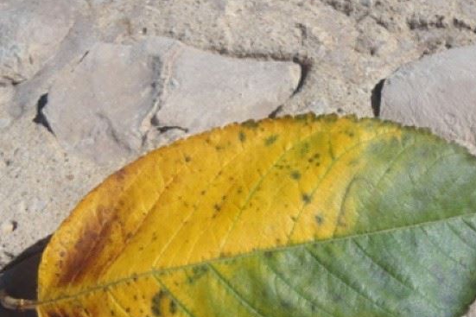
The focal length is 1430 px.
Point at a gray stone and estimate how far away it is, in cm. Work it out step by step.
Pixel: (159, 93)
Edges: (43, 110), (299, 76)
Span in pixels = sqrt((299 - 43)**2 + (110 - 76)**2) = 258 px
True span ~ 5.7 cm
Distance = focal length * true span / span in pixels = 1430 * 5.7 / 258 = 31.6 cm
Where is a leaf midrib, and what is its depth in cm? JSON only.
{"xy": [276, 250], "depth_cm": 25.6}
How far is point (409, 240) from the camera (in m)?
0.26
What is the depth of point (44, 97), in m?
0.32
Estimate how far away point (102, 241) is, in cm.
26.6
